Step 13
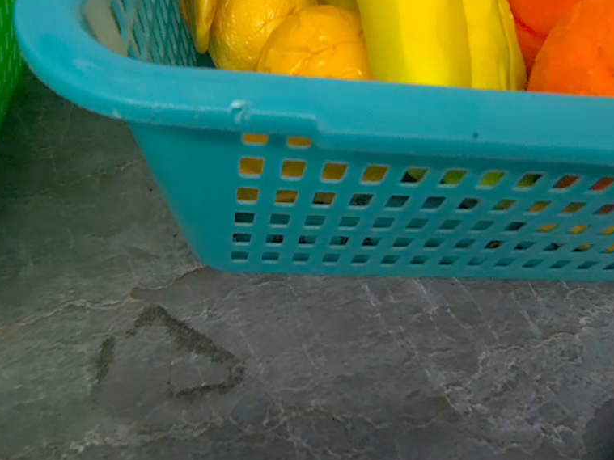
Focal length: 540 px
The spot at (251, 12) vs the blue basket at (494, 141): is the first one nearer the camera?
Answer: no
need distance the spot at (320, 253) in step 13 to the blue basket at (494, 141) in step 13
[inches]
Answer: Approximately 3.5 in.
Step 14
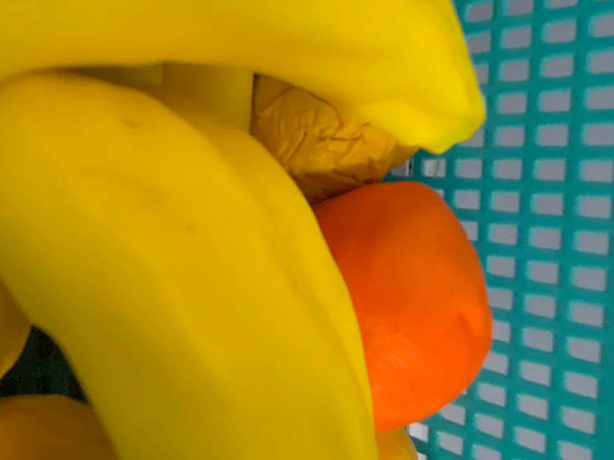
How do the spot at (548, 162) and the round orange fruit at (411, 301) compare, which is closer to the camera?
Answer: The round orange fruit at (411, 301), I think.
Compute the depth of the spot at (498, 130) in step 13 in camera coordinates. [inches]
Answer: The depth is 4.2 in.
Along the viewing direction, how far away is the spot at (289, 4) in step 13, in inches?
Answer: Approximately 8.7 in.
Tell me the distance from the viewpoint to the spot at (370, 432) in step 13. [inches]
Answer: Depth: 7.0 in.
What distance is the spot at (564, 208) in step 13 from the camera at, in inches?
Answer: 6.2 in or so.
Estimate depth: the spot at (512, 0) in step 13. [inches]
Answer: The camera is 9.4 in from the spot at (512, 0) in step 13.
